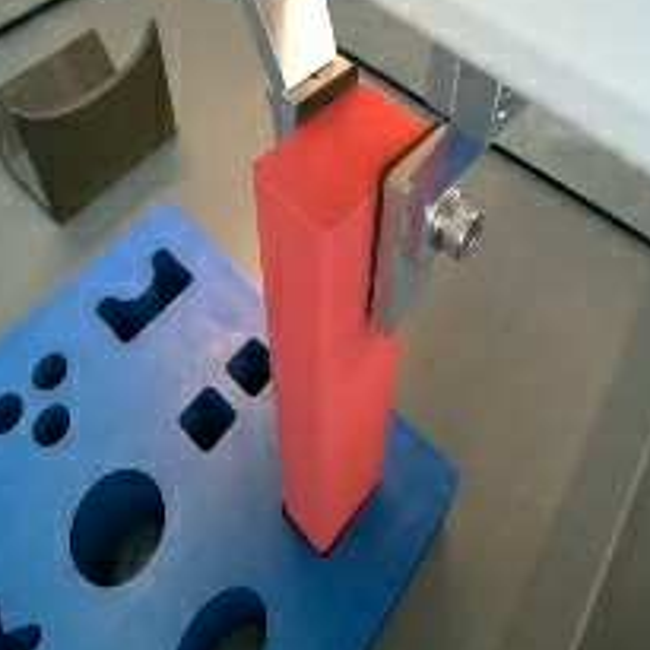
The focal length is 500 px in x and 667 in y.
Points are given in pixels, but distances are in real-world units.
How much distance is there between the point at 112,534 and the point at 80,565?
0.099 feet

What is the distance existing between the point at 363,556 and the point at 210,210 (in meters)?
0.253

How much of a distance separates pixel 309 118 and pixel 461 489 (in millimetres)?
214

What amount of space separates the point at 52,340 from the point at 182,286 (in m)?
0.078

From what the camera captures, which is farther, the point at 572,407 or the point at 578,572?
the point at 572,407

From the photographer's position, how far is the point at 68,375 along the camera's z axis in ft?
0.856

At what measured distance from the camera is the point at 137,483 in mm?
244

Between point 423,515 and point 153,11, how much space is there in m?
0.503

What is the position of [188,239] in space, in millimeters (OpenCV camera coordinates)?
(-85, -40, 311)

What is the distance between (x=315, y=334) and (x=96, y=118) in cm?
31.4

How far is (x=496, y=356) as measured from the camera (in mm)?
334

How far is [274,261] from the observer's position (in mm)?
133

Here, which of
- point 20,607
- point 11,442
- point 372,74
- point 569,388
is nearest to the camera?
point 20,607

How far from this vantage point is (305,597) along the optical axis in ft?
0.688

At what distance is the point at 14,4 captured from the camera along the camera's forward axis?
52.3 cm

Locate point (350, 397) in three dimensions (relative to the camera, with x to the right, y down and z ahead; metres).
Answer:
(0.008, 0.018, 0.162)

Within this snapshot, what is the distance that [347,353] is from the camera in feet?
0.482

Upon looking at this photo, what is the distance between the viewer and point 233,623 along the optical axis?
237 mm

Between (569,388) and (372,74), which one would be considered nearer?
(569,388)

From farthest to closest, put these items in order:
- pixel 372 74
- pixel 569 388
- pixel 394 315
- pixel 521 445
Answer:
pixel 372 74, pixel 569 388, pixel 521 445, pixel 394 315

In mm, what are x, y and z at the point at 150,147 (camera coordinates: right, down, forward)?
(-148, -112, 425)

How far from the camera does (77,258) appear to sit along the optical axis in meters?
0.370
